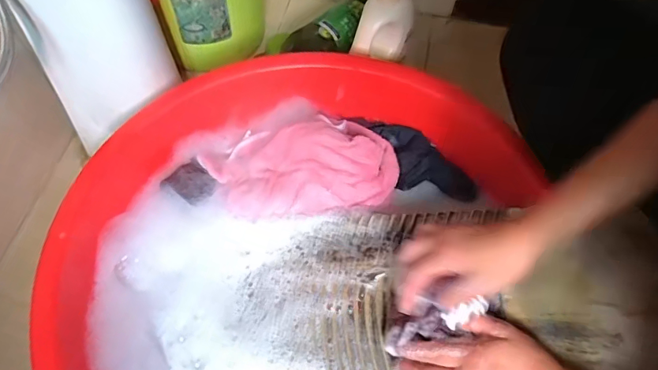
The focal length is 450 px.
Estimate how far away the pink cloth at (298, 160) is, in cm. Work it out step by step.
Endpoints: (210, 175), (395, 155)
Actual size ~ 24.7 cm
Apparent size = sqrt((395 - 210)**2 + (175 - 155)**2) = 186 px
Distance = focal length * actual size / apparent size = 450 * 24.7 / 186 = 59.8 cm
